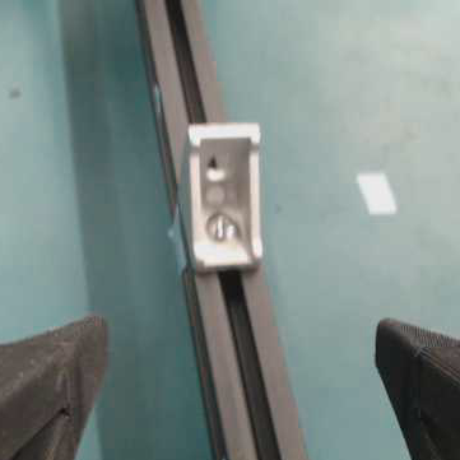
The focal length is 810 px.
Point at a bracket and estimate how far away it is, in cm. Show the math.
Location: (222, 196)
Endpoints: (219, 122), (222, 270)
Size in pixels = √((222 - 219)² + (270 - 122)²) = 148 px
Real size ≈ 3.8 cm
Depth = focal length × real size / size in pixels = 810 × 3.8 / 148 = 20.8 cm
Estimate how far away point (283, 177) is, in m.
0.288
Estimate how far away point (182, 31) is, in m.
0.272
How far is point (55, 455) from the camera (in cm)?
13.4
